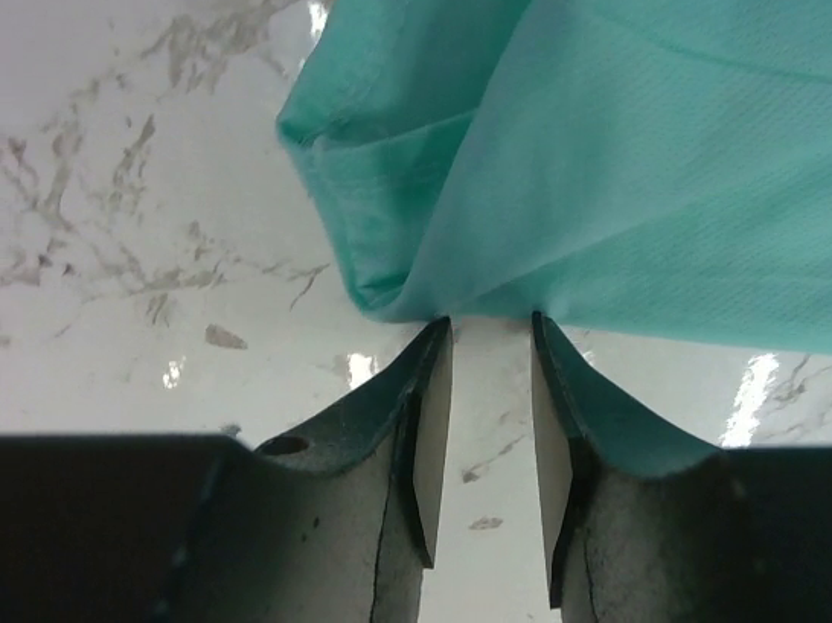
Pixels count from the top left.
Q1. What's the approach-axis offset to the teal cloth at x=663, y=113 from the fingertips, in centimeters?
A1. 1.7

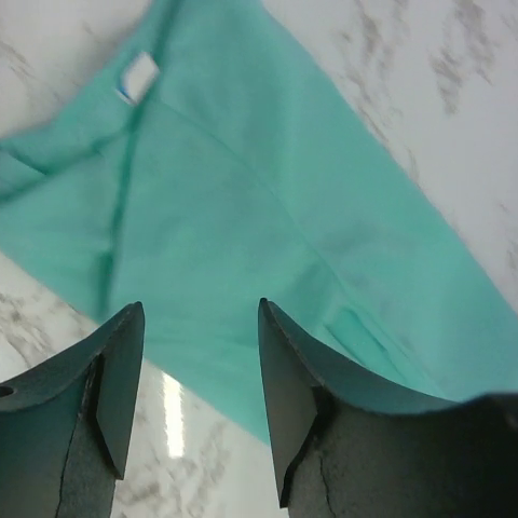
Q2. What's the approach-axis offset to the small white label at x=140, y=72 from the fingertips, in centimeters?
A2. 15.7

